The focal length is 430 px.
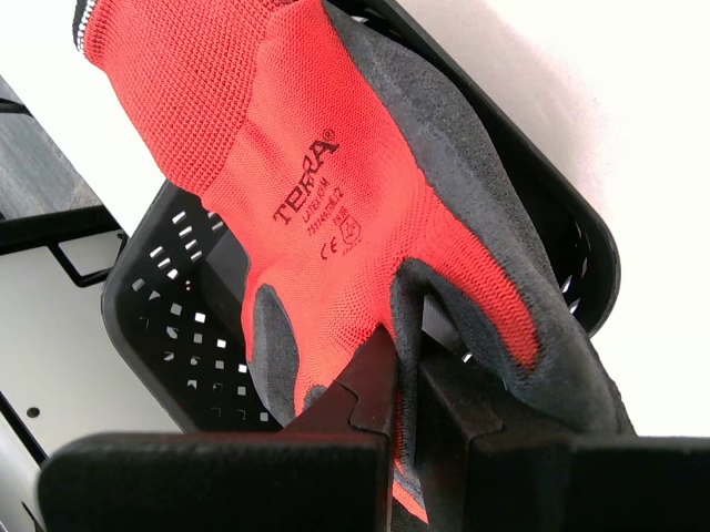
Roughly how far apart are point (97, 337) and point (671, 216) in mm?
482

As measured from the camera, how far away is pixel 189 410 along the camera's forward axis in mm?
212

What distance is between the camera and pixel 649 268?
16.3cm

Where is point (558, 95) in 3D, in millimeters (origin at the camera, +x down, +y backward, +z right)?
(-64, -157, 72)

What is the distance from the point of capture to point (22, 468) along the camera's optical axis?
0.358 metres

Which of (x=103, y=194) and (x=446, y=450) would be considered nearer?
(x=446, y=450)

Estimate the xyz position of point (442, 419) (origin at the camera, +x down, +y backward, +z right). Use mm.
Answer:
(25, -70, 13)

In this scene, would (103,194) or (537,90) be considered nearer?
(537,90)

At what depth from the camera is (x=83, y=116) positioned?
0.834ft

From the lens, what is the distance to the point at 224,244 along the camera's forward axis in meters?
0.231

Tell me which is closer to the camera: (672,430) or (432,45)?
(432,45)

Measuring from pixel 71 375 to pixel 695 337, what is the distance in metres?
0.475

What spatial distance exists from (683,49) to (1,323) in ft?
1.690

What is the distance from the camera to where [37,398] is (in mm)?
377

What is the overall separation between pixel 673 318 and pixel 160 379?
0.227 metres

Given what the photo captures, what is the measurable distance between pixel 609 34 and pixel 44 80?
30.0 cm

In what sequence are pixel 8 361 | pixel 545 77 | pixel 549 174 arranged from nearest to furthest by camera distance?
pixel 549 174 → pixel 545 77 → pixel 8 361

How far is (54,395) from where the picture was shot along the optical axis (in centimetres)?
38.6

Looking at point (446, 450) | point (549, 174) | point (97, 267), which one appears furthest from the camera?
point (97, 267)

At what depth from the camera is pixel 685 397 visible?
0.566 ft

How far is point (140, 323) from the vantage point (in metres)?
0.212

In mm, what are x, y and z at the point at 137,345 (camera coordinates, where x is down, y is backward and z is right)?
(38, -209, -110)
